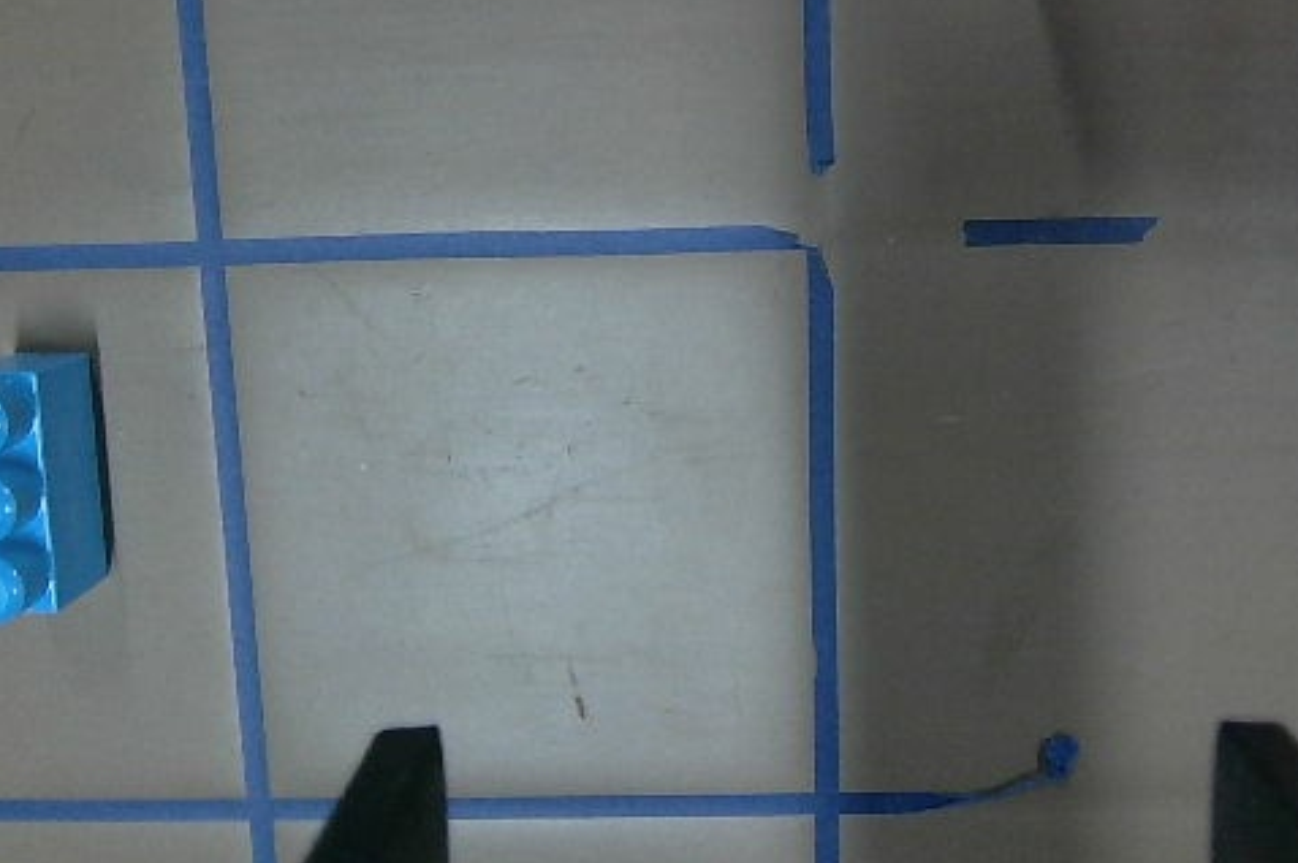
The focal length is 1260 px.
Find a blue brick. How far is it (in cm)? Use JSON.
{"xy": [28, 495], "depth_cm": 47.8}
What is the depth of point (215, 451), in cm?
51.2
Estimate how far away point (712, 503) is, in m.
0.51
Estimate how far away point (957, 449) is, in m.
0.50
